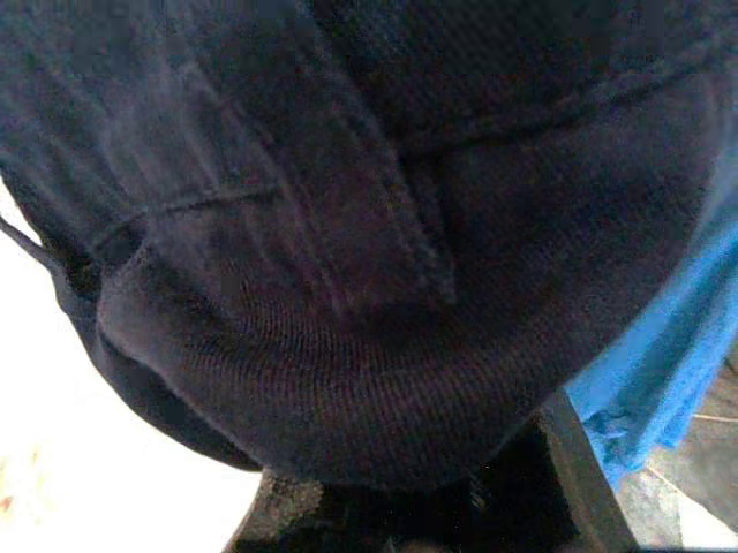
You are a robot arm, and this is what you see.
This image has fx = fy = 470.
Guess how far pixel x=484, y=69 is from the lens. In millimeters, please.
approximately 53 millimeters
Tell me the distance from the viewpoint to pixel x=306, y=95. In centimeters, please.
approximately 5 centimeters
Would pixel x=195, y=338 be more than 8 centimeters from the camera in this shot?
no
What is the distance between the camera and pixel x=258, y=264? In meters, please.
approximately 0.06 meters
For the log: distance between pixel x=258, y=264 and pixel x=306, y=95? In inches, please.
approximately 1 inch
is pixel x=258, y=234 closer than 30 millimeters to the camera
no
